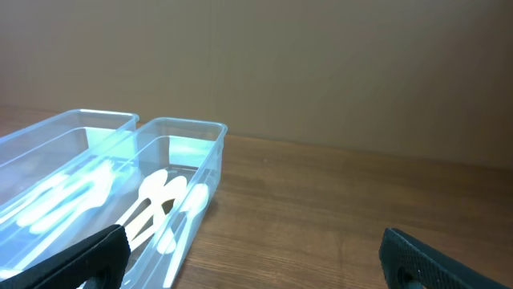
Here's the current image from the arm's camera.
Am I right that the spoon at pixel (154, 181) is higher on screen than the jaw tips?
Yes.
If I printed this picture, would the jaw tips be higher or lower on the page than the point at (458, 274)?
In the picture, the jaw tips appear higher than the point at (458, 274).
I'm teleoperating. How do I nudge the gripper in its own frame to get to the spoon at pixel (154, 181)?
The gripper should go 16.1 cm to the left, 15.5 cm down and 27.7 cm forward.
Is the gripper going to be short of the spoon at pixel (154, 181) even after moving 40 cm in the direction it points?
No
